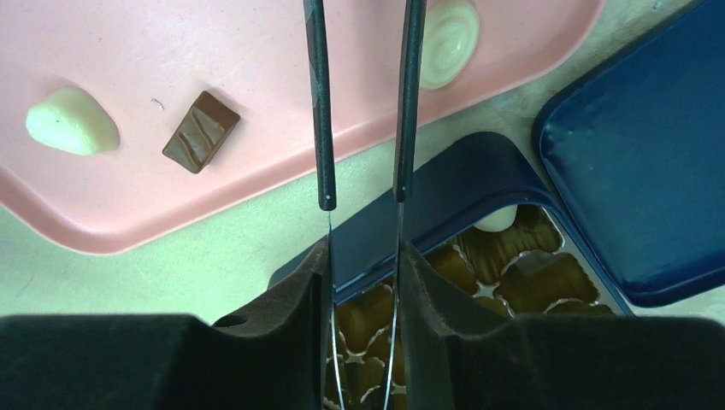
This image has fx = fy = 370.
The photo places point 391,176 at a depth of 20.4 cm.
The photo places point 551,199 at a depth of 14.8 cm.
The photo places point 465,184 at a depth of 16.0 cm.
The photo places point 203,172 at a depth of 19.9 cm.
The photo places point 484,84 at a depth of 16.5 cm.
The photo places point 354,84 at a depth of 17.2 cm.
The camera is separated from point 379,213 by 19.7 cm.
